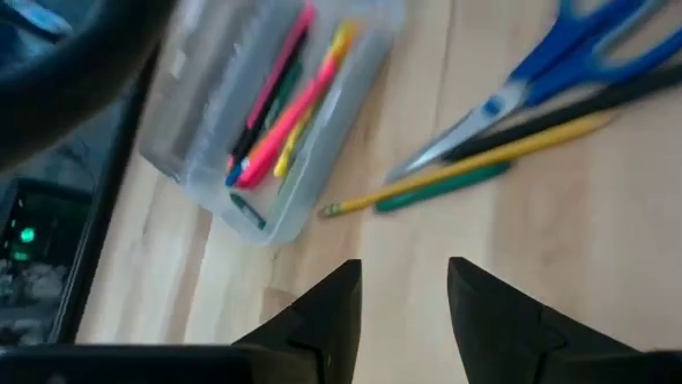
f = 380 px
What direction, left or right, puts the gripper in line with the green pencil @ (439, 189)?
right
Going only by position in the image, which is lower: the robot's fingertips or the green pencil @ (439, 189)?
The robot's fingertips.
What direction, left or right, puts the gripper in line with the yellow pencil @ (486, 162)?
right
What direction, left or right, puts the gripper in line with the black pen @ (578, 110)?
right
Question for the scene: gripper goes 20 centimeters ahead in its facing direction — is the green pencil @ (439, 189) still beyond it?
Nope.
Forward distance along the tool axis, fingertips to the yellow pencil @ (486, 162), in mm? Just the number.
111
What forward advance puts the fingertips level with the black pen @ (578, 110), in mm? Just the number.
98
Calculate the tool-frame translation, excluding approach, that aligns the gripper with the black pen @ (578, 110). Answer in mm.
94 to the right, 39 up
